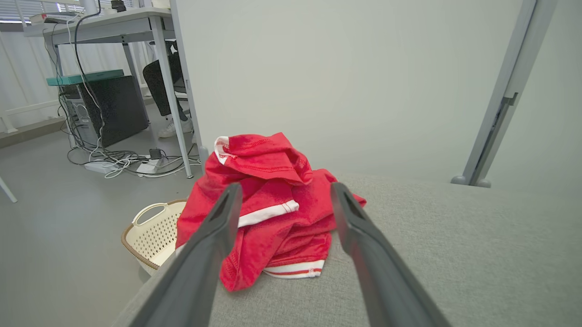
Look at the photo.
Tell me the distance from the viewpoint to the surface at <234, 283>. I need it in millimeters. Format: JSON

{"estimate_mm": 222}

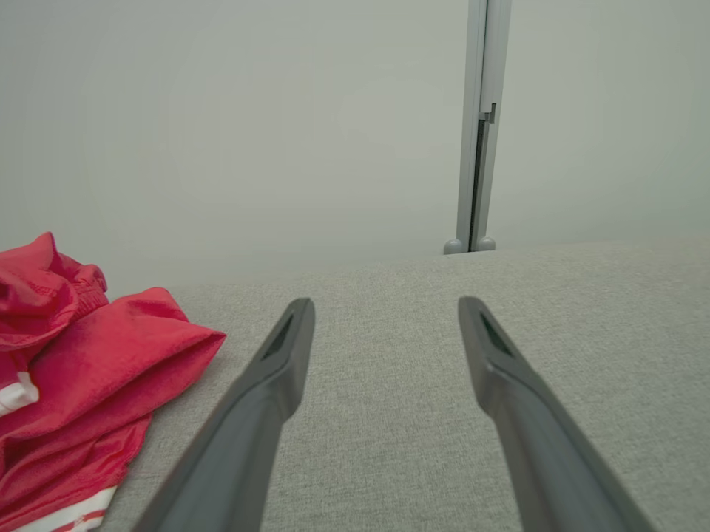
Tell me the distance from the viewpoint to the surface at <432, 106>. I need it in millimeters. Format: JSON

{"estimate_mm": 645}

